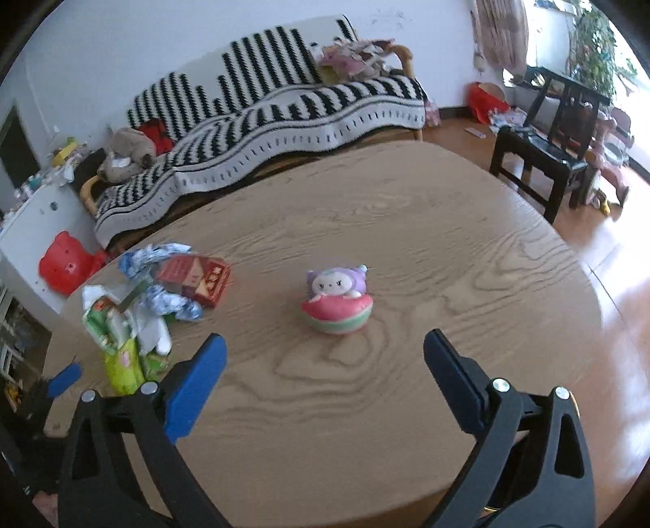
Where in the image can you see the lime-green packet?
(122, 368)

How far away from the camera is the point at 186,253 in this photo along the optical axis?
314 millimetres

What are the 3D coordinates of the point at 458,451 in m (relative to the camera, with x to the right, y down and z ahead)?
(0.104, 0.146, 0.134)

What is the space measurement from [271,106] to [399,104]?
532 millimetres

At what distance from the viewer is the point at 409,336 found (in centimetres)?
21.2

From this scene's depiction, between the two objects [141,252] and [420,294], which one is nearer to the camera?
[420,294]

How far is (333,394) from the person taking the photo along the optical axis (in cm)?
19.4

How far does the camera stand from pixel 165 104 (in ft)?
3.274

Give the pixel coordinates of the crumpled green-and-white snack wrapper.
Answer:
(107, 323)

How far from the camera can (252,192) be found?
1.514 feet

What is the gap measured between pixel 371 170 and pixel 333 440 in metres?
0.399

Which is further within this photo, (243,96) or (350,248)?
(243,96)

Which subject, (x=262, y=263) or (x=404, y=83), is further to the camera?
(x=404, y=83)

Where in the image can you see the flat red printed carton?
(195, 279)

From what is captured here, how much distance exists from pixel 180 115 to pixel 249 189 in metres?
1.135

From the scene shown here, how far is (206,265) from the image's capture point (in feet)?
0.983

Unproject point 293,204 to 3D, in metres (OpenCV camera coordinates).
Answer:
(-0.052, -0.100, 0.394)

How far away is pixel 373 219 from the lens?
32.4 cm

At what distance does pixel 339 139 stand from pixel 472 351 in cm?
88.5

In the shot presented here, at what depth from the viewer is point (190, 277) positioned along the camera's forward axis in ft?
0.933
